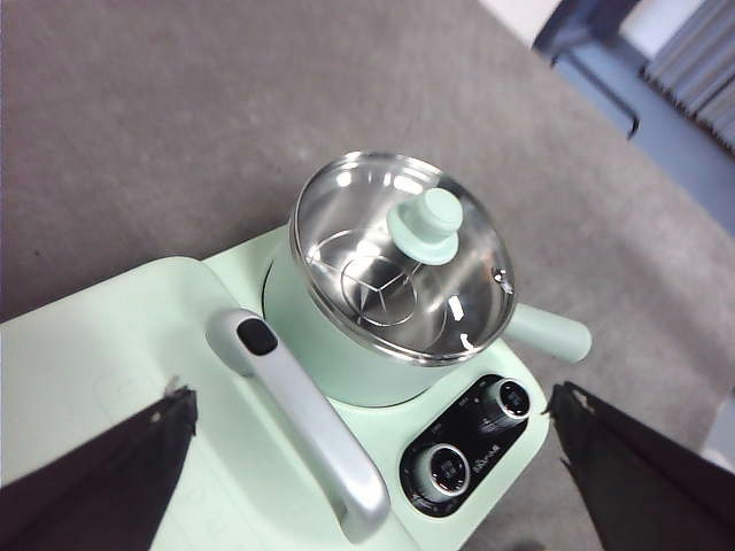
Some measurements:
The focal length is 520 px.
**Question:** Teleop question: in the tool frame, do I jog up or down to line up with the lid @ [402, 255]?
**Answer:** The gripper should go down.

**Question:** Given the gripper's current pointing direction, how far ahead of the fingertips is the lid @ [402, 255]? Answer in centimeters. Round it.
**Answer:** 21cm in the pointing direction.

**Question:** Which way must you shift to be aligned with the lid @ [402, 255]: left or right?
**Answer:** right

